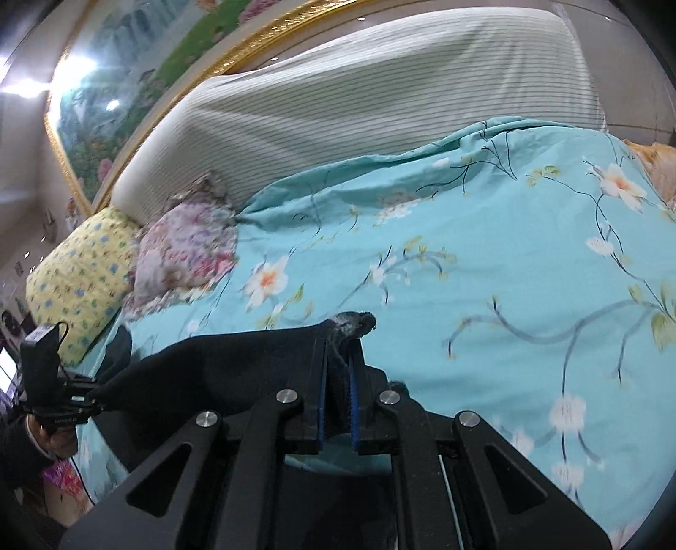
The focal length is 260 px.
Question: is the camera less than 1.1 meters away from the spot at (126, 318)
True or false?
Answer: true

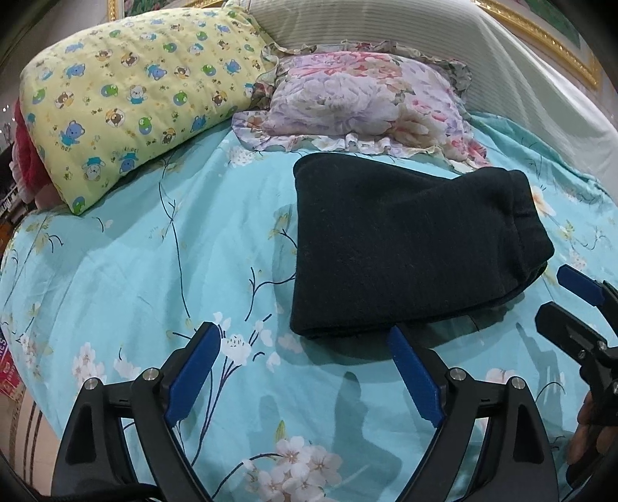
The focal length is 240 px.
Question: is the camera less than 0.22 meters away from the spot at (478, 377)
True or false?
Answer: true

